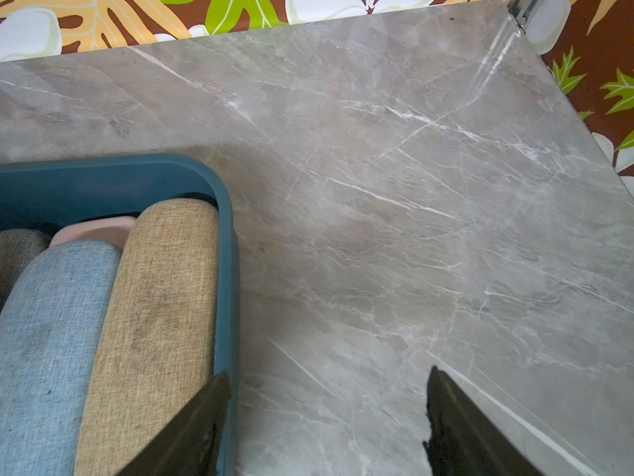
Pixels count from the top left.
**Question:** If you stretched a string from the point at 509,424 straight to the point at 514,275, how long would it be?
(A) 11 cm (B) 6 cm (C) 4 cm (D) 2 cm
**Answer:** A

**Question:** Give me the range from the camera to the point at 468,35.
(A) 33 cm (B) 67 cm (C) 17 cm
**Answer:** A

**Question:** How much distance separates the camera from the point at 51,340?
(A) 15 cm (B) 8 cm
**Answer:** A

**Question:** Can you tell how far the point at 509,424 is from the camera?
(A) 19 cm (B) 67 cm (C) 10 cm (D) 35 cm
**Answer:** A

